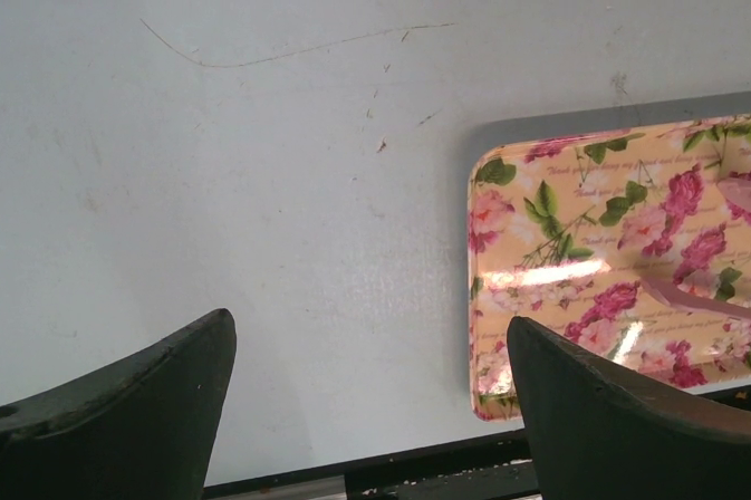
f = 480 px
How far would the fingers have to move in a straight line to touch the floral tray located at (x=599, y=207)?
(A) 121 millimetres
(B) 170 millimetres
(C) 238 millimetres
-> C
